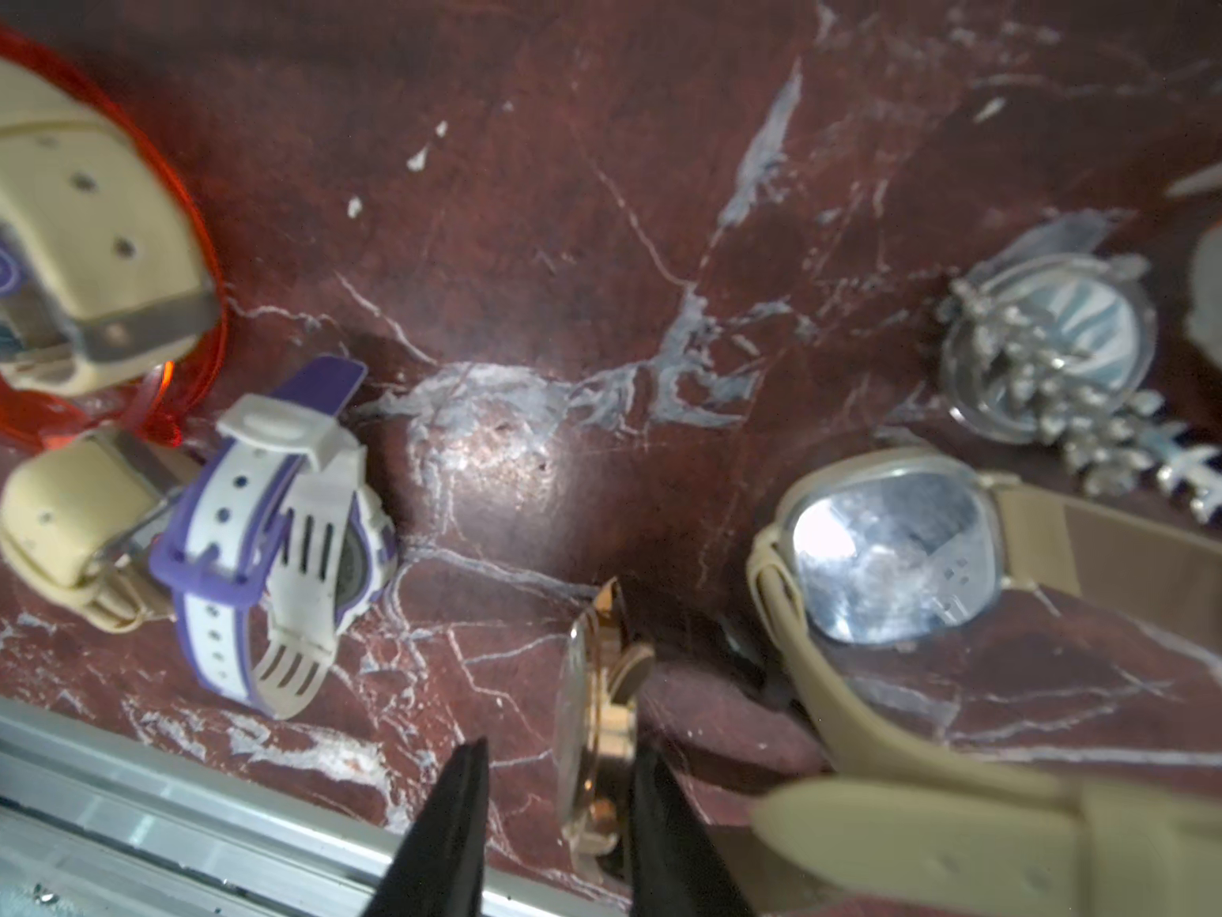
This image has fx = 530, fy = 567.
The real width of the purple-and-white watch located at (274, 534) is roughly 0.043 m.
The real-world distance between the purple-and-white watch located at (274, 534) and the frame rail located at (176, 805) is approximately 0.159 m.
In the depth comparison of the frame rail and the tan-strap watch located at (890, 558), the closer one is the tan-strap watch.
